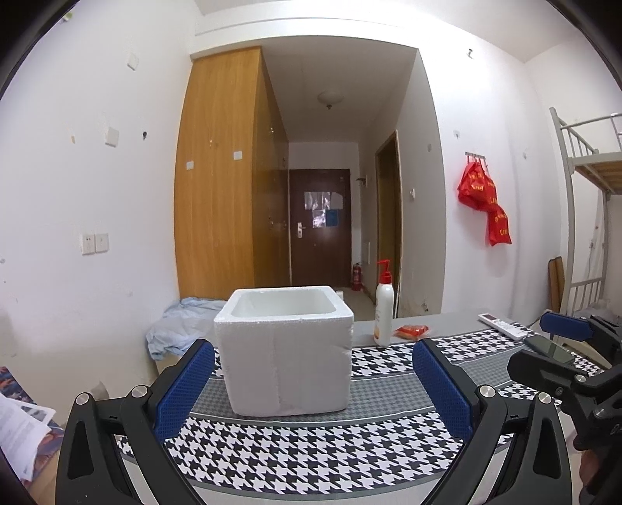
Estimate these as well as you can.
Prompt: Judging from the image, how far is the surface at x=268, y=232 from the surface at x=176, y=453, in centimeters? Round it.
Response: 197 cm

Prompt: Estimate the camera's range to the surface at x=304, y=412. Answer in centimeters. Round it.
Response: 31 cm

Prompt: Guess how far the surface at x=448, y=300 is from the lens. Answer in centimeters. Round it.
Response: 146 cm

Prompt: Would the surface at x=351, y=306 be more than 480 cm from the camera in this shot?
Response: nope

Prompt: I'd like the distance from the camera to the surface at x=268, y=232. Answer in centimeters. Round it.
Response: 207 cm

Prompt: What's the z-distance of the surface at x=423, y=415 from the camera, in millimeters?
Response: 285 mm

